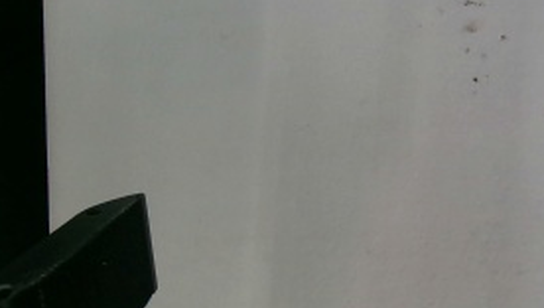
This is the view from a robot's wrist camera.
[INFO] the point at (503,204) depth value (inches): 7.1
[INFO] the point at (334,24) depth value (inches): 7.4
[INFO] measured depth of the point at (412,228) (inches): 7.3
